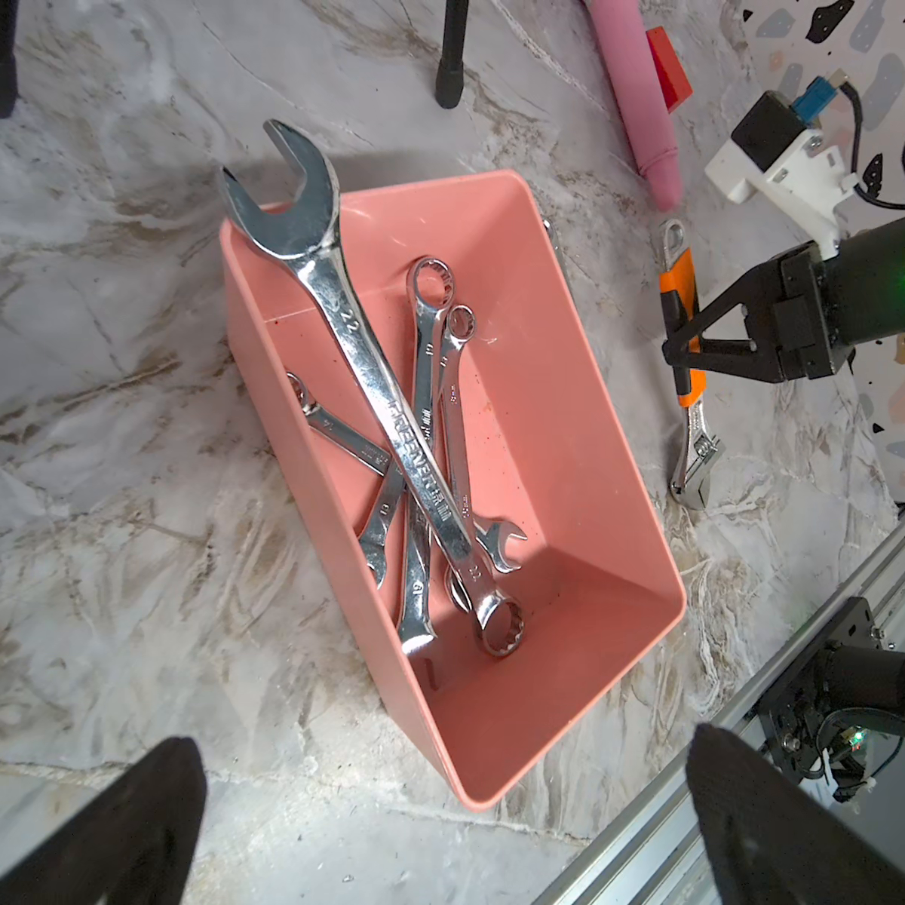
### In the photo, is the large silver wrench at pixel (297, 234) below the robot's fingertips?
No.

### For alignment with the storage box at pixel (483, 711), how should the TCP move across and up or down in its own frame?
1.7 centimeters right, 12.6 centimeters down.

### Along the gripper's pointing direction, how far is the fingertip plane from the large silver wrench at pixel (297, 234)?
Around 14.1 centimeters.

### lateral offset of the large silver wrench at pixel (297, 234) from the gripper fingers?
5.5 centimeters left.

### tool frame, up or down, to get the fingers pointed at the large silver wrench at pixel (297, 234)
Up.

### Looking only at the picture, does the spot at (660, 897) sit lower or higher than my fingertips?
Lower.

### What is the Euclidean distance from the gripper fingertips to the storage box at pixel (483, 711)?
Around 17.0 centimeters.

